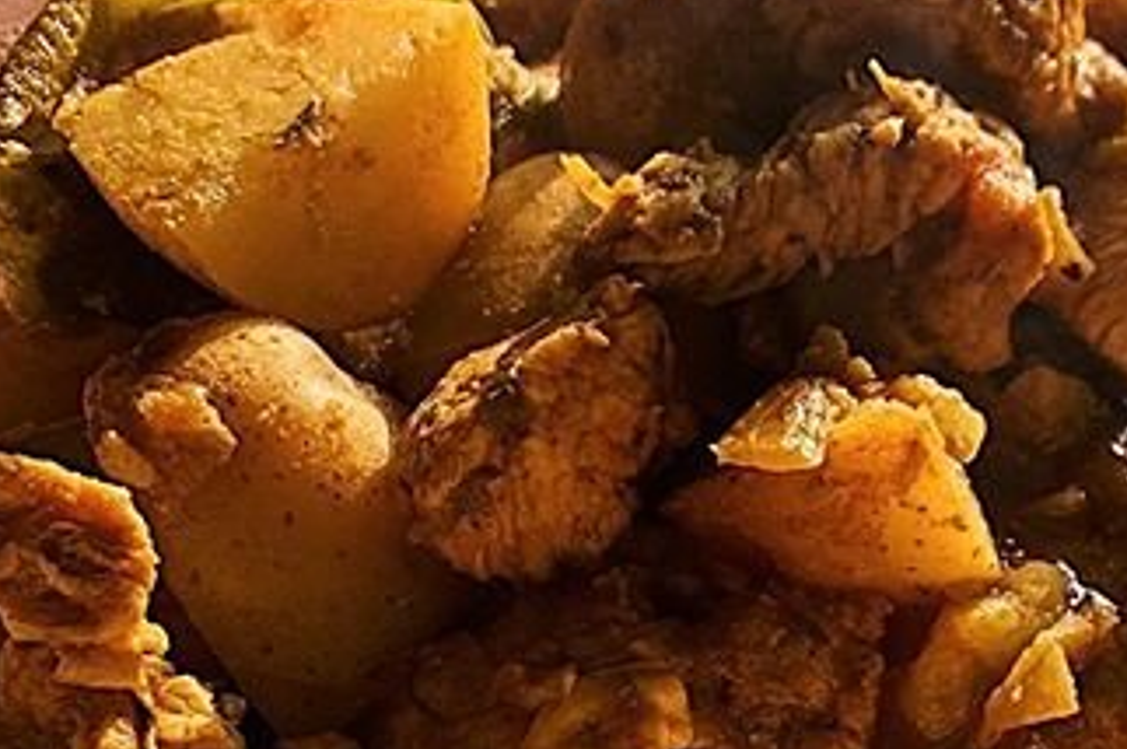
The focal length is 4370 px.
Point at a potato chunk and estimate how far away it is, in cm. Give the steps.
Position in the image: (302, 152)
Edges: (89, 176), (488, 124)
Size in the image = √((488 - 89)² + (176 - 124)²) = 402 px
Real size ≈ 4.7 cm
Distance from the camera = focal length × real size / size in the image = 4370 × 4.7 / 402 = 51.1 cm
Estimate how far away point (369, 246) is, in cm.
51.7
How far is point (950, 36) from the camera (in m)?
0.53
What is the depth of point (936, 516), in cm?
50.4
